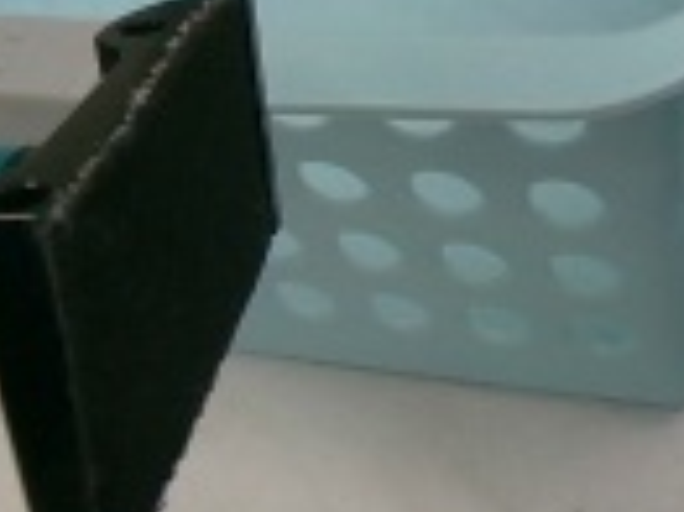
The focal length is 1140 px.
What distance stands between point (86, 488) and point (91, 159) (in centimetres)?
2.2

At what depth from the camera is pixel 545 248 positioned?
144mm

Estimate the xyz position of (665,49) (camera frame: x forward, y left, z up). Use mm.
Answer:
(106, -31, 20)

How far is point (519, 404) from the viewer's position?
18.0cm

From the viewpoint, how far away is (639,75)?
0.105 meters

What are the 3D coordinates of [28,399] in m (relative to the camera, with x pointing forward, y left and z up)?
(0.081, 0.020, -0.009)

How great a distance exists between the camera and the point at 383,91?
102mm

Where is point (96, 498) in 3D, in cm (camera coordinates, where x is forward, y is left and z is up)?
(8.3, 1.6, -1.6)

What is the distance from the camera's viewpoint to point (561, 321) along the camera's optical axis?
6.22 inches

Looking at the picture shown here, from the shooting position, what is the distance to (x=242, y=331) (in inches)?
7.58

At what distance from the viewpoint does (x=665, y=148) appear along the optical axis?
0.394ft

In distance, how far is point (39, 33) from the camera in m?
0.136

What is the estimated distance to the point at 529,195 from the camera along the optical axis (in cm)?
13.5
